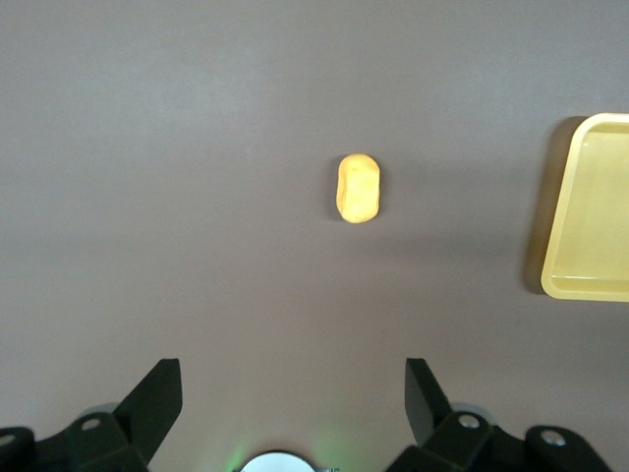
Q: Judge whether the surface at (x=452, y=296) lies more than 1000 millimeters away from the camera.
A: no
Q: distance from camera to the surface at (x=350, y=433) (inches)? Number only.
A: 25.1
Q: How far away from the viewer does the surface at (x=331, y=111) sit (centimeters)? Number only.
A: 50.6
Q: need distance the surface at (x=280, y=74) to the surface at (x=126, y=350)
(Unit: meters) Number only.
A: 0.486
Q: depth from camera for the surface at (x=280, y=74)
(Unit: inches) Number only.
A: 19.4
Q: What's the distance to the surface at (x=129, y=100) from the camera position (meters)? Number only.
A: 0.504
